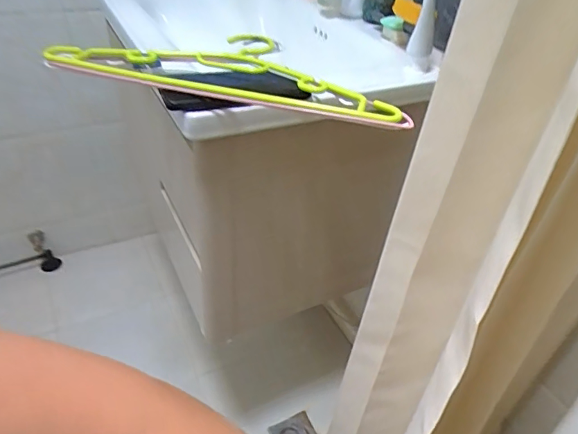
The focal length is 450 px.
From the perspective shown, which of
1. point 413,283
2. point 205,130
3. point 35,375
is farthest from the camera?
point 205,130

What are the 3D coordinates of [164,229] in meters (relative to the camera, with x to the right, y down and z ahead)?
(-0.402, 0.039, 1.462)

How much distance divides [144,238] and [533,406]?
1167 mm

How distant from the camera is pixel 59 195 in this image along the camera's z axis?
1384 mm

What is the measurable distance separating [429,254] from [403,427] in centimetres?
28.8

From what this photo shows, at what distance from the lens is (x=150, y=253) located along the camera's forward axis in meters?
1.489

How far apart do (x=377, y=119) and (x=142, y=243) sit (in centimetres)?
121.1

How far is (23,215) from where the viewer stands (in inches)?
53.45

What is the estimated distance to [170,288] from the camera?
1.510 m

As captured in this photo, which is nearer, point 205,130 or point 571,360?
point 205,130

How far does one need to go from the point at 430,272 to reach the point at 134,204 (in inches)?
48.59

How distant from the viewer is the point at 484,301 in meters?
0.337

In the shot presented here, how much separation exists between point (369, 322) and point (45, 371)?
357mm

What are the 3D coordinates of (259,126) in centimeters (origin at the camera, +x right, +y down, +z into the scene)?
(-3.3, -10.2, 50.9)

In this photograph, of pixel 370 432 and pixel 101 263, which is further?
pixel 101 263

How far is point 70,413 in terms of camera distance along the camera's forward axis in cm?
22.4

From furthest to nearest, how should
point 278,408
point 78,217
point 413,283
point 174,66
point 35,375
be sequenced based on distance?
1. point 78,217
2. point 278,408
3. point 174,66
4. point 413,283
5. point 35,375

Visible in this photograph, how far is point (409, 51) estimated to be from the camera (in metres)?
0.593

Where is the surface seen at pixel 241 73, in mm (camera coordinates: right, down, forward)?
(-53, -160, 506)

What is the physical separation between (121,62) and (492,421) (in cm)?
79.8

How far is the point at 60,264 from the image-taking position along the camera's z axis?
1.454 m

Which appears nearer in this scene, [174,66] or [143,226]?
[174,66]

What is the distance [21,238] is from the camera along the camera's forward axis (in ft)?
4.483
